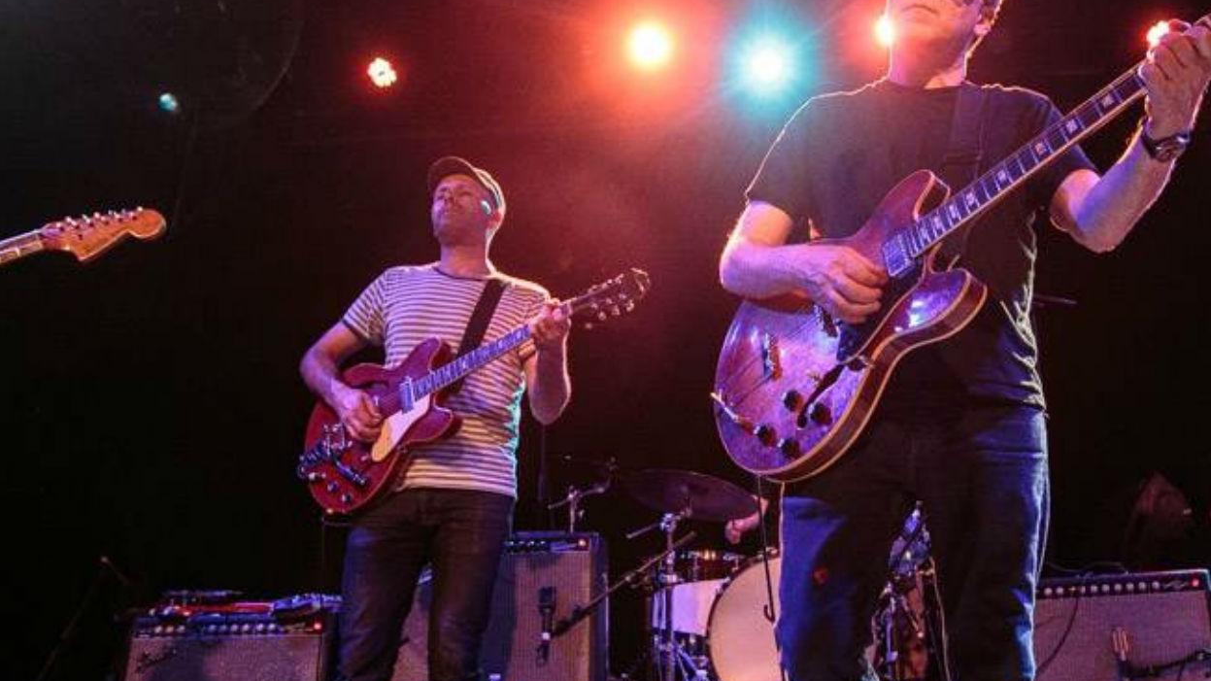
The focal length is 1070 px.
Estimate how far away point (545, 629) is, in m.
5.37
